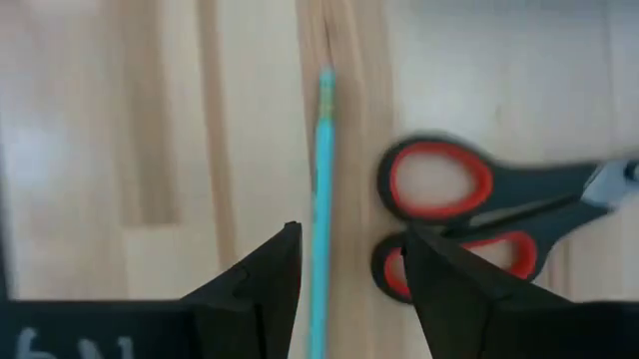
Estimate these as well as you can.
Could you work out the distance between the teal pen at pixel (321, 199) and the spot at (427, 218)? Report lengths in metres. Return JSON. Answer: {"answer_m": 0.04}
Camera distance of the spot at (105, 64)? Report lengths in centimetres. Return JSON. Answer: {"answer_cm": 14}
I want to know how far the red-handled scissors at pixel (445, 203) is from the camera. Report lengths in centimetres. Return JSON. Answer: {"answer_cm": 14}
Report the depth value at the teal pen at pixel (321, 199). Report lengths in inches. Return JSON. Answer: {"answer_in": 5}
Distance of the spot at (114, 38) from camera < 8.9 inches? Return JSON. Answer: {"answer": true}
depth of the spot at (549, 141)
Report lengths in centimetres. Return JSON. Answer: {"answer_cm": 14}
